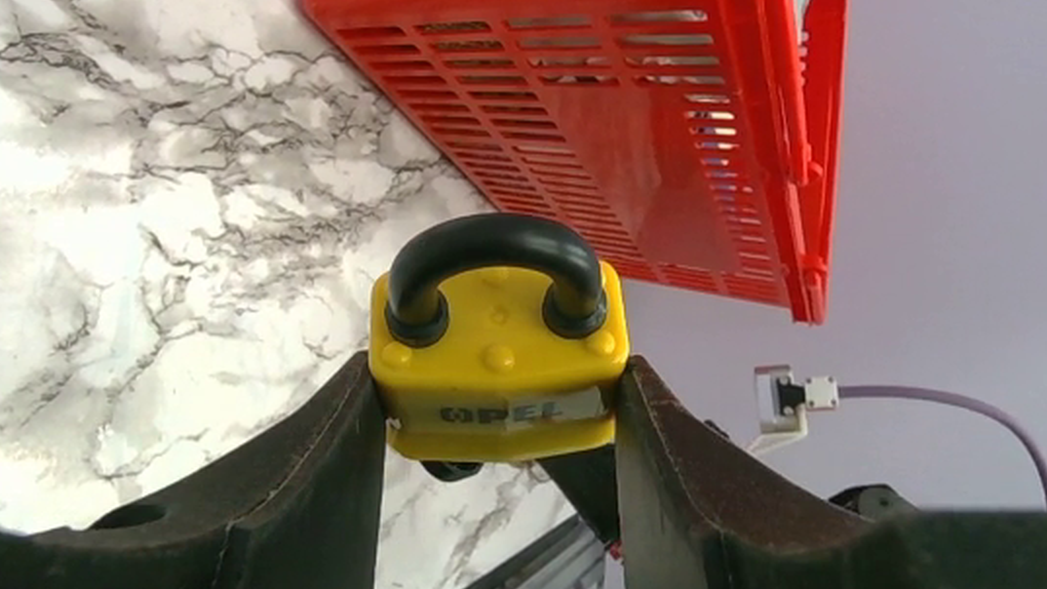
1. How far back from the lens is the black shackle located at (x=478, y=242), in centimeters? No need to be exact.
11 centimeters.
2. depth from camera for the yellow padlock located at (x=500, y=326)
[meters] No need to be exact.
It's roughly 0.13 meters from the lens.
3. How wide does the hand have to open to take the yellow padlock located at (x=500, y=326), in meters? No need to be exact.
Something like 0.04 meters.
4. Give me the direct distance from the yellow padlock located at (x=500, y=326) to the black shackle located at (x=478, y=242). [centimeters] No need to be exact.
Just about 3 centimeters.
